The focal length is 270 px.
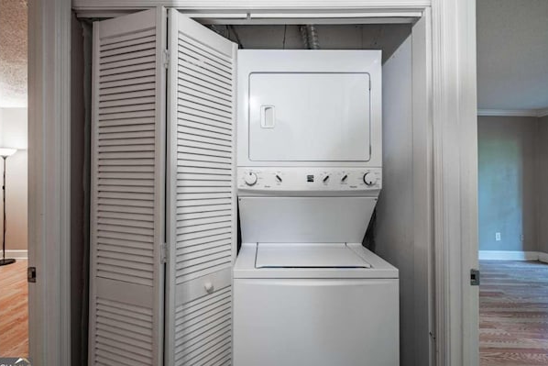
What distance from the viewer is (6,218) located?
4850 millimetres

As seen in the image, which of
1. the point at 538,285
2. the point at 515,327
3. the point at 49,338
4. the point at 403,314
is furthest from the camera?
the point at 538,285

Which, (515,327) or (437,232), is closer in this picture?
(437,232)

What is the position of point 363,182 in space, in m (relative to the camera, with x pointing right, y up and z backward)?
(0.51, 0.01, -1.56)

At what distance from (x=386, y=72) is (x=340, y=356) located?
166 cm

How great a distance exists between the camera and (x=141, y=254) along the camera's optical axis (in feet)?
4.20

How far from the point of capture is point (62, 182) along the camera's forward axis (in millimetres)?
1278

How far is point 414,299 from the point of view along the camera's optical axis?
1471 millimetres

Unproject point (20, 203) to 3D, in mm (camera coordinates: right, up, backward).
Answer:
(-4662, -370, -4866)

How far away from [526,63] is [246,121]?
11.2 feet

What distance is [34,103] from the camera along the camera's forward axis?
1.23 meters

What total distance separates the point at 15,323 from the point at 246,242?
2.81 metres

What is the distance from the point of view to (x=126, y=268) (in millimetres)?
1306

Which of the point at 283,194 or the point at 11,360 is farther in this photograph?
the point at 283,194

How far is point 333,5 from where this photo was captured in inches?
53.2

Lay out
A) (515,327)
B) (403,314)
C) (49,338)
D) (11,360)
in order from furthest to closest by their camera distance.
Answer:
1. (515,327)
2. (403,314)
3. (49,338)
4. (11,360)

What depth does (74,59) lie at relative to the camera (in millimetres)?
1358

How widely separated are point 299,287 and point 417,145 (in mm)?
935

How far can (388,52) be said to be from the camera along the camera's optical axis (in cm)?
177

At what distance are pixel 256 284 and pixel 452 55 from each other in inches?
54.8

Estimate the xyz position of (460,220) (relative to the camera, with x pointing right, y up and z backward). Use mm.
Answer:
(841, -169, -1245)

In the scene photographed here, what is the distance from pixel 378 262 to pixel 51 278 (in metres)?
1.59

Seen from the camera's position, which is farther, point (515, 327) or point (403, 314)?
point (515, 327)
